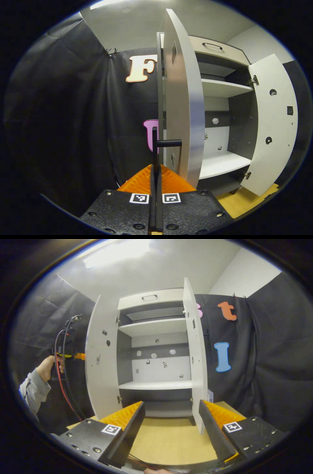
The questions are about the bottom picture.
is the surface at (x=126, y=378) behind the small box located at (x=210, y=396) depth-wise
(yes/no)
yes

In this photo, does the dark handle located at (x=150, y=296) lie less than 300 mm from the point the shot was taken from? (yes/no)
no

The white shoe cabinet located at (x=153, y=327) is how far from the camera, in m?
Roughly 0.728 m.

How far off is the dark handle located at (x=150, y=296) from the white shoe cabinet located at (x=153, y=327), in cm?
Best guess: 27.7 cm.

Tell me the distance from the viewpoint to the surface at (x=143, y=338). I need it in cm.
Roughly 95.7 cm.

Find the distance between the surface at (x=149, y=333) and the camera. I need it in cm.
87.8 cm from the camera.

